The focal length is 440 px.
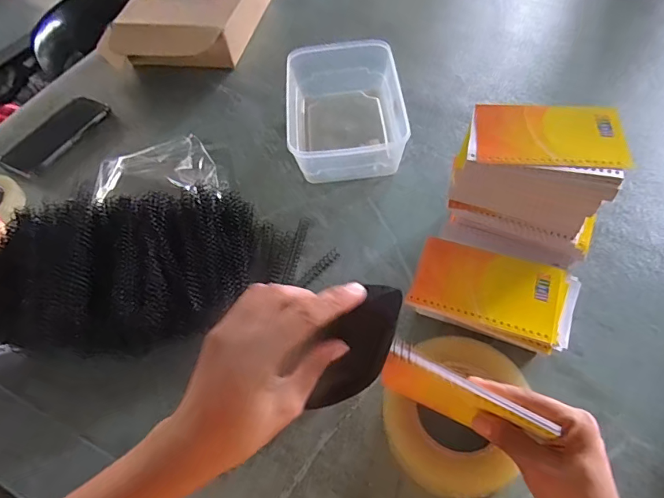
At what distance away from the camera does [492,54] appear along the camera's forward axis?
0.770 m

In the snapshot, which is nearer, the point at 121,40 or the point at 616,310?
the point at 616,310

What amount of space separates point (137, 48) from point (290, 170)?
413 millimetres

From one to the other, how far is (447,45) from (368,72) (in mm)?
193

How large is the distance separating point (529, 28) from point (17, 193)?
90.0 centimetres

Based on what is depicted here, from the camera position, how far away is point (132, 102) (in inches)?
31.10

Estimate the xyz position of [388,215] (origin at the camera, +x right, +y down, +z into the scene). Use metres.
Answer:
(0.074, -0.044, 0.572)

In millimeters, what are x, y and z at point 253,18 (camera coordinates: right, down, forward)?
(-152, -447, 864)

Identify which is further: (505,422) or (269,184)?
(269,184)

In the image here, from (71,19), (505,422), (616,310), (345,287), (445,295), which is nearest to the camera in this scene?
(345,287)

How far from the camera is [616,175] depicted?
1.220 ft

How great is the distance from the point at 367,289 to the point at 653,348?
1.220ft

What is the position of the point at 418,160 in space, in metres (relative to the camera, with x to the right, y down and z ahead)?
(0.122, -0.126, 0.624)

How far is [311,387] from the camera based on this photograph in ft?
0.903

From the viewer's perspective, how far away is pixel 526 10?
848 mm

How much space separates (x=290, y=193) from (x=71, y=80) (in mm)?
507

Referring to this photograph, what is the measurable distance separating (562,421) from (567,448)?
0.017 metres

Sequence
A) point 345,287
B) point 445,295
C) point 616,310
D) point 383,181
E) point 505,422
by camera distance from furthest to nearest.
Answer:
point 383,181
point 616,310
point 445,295
point 505,422
point 345,287

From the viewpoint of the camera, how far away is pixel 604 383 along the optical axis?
43.4 cm

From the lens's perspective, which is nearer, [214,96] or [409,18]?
[214,96]

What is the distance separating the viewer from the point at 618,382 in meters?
0.438

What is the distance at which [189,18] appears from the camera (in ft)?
2.644

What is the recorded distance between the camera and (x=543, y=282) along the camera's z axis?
0.411 metres
